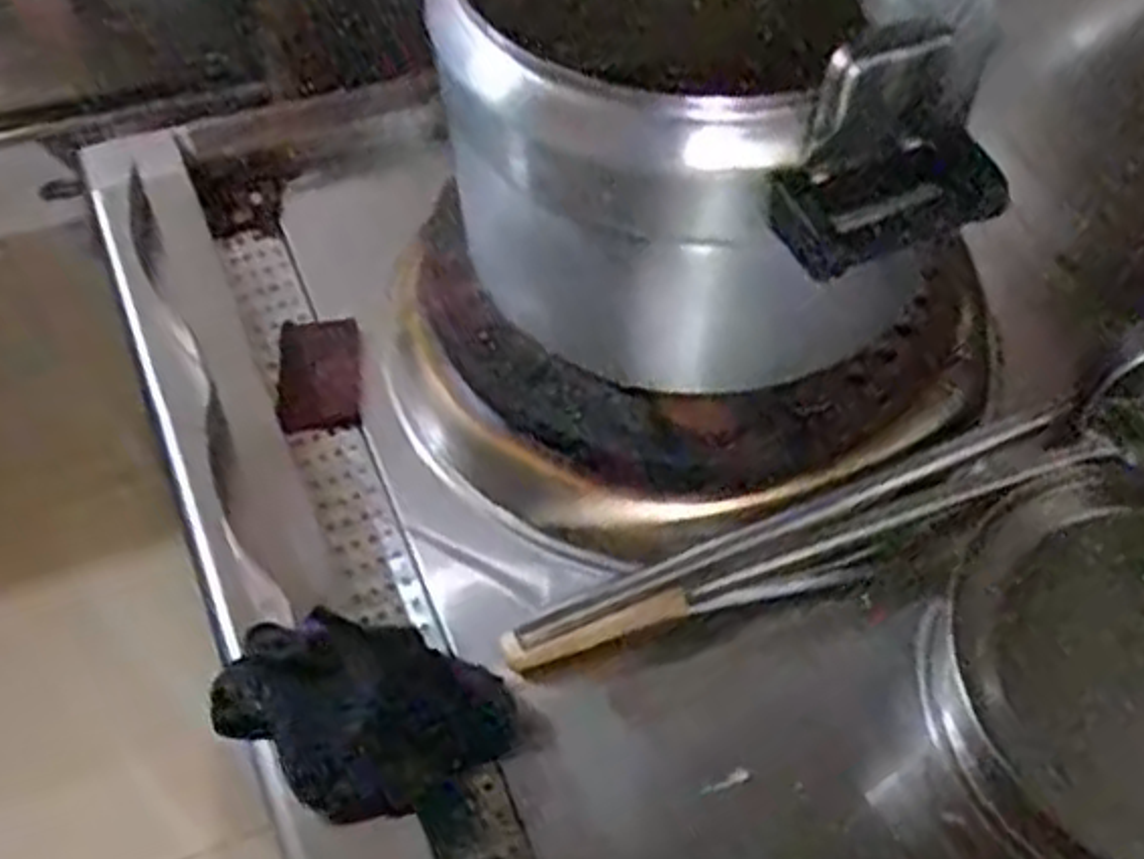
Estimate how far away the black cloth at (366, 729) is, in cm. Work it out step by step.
Endpoints: (209, 715), (521, 715)
Actual size ≈ 19.0 cm
Apparent size = 521 - 209 = 312 px
Focal length ≈ 1240 px
Depth = focal length · actual size / apparent size = 1240 · 19.0 / 312 = 75.5 cm
